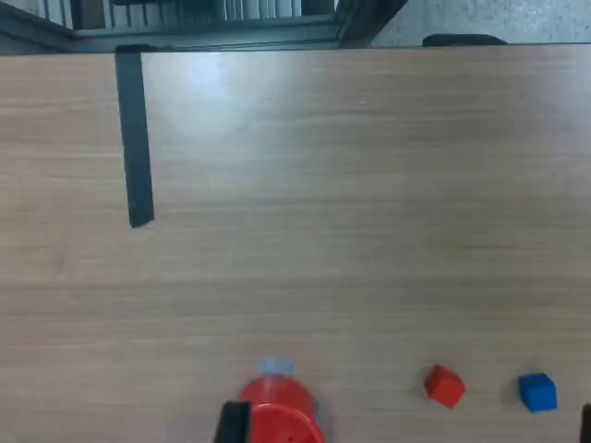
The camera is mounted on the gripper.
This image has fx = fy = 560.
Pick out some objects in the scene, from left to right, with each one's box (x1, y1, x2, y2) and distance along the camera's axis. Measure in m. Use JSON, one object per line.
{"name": "dark tape strip", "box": [115, 51, 154, 228], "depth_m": 0.508}
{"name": "red cube", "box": [425, 365, 465, 409], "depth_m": 0.533}
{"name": "blue cube", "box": [519, 374, 558, 413], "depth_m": 0.536}

